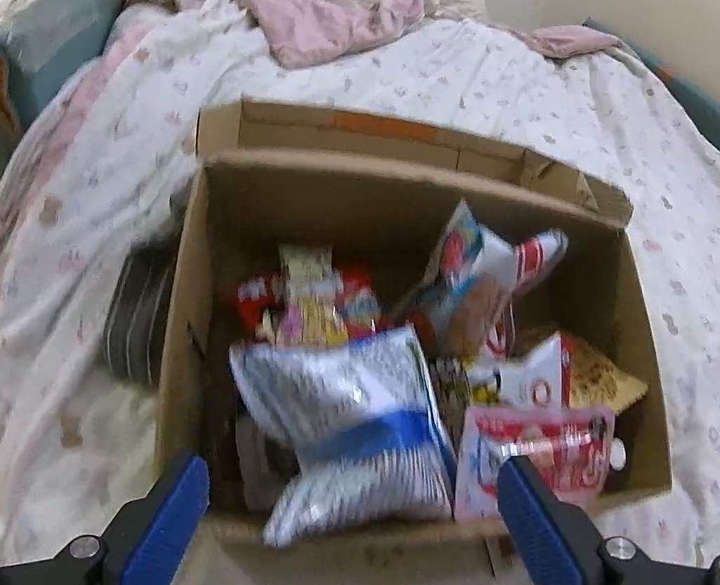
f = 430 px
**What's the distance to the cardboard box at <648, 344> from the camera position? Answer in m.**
~0.234 meters

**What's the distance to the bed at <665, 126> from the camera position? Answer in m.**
~0.824 meters

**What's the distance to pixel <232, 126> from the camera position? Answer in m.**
~0.323 meters

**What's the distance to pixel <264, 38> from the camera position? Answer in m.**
~0.669 meters

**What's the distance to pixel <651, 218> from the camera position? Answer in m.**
~0.537 meters

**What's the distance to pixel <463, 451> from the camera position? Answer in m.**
~0.200 meters

